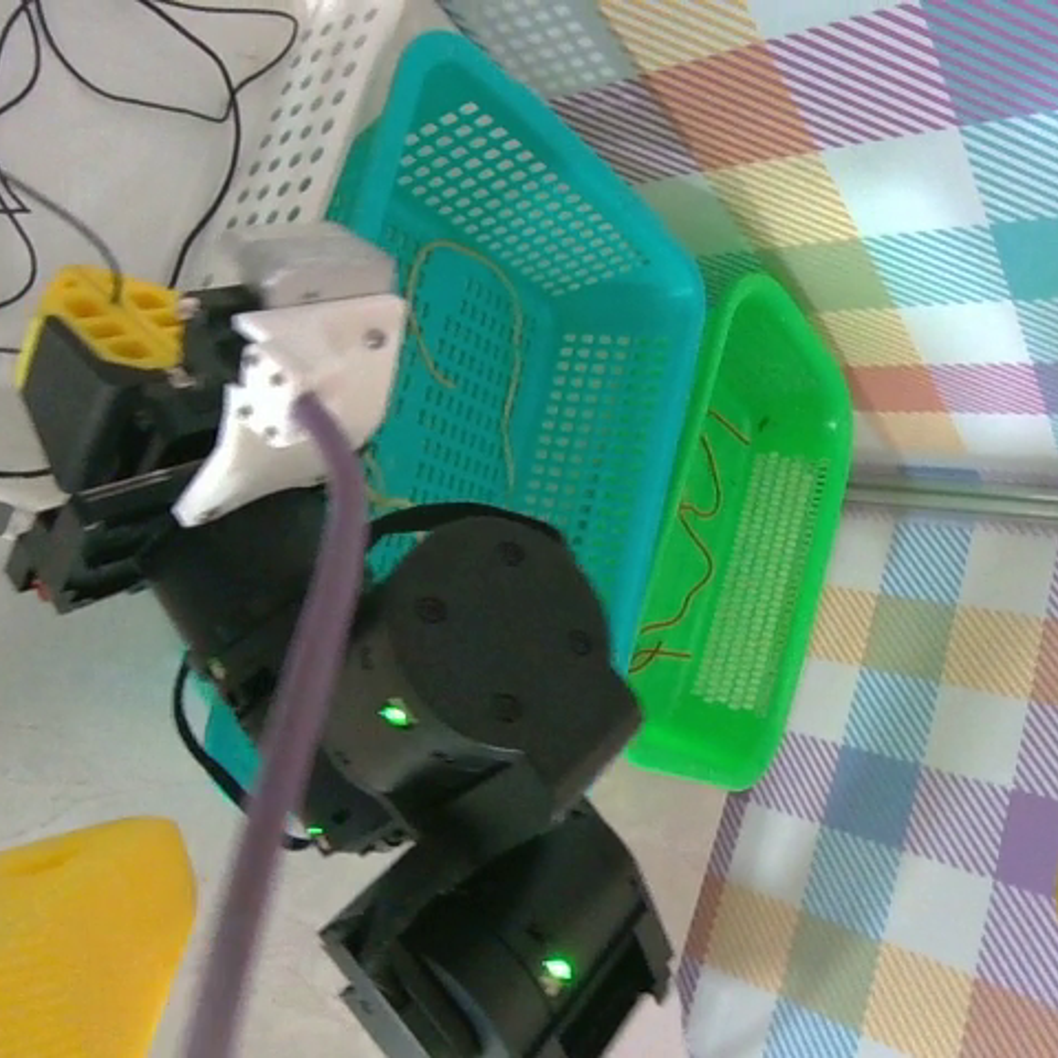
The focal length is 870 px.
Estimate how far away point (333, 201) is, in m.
0.377
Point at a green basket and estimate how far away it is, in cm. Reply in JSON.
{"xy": [768, 439], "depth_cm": 83.0}
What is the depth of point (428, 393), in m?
0.523
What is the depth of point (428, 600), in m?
0.192
